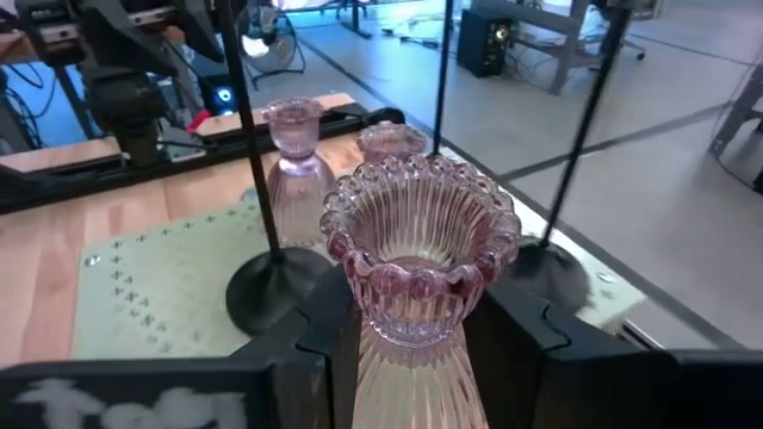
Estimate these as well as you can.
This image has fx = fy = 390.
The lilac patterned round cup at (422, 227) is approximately four centimetres in width.
